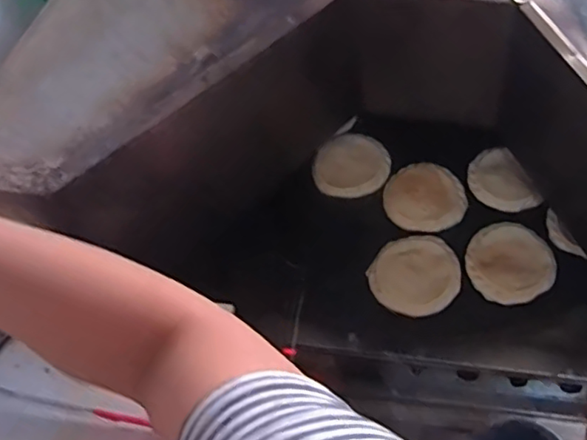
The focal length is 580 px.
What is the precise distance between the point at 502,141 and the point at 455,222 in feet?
0.578

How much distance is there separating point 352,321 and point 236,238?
23.5cm

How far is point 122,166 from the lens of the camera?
0.724 metres

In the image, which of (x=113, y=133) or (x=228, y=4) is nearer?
(x=113, y=133)

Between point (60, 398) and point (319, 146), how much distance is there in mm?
512

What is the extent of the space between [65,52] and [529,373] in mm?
812

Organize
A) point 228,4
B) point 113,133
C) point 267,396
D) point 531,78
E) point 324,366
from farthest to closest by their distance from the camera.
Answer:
point 324,366
point 531,78
point 228,4
point 113,133
point 267,396

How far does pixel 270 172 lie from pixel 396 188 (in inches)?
8.20

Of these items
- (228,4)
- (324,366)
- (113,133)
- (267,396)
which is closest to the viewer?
(267,396)

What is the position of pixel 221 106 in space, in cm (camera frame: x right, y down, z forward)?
(-8.4, -14.5, 77.4)

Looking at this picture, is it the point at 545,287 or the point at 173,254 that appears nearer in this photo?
the point at 545,287

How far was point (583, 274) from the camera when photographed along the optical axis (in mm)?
846

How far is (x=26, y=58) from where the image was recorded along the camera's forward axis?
0.819 metres

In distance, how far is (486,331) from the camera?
2.819ft

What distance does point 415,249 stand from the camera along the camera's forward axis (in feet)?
2.927

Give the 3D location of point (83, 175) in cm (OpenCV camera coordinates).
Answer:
(-21.4, -4.9, 68.7)

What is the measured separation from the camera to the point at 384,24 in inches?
32.93

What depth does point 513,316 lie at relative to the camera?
0.843m

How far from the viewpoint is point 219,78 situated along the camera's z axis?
0.730m

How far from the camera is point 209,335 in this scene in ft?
1.246

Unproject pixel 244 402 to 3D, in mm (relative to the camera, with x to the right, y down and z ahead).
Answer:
(-21, 88, 299)

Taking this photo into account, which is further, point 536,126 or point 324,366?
point 324,366

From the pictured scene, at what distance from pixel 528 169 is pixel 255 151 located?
1.496ft
